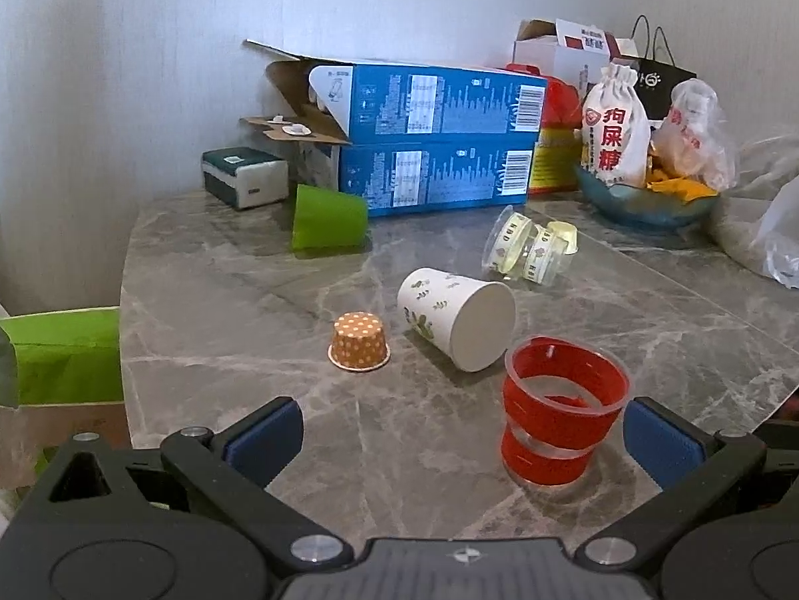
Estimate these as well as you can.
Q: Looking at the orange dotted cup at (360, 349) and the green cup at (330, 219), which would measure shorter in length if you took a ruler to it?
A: The orange dotted cup
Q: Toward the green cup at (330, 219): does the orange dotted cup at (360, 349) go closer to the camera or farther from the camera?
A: Farther
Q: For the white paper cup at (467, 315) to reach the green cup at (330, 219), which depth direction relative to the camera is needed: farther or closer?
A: Farther
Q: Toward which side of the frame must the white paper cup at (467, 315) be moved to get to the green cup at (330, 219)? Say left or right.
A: Left
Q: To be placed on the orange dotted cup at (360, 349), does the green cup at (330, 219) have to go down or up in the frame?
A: Down
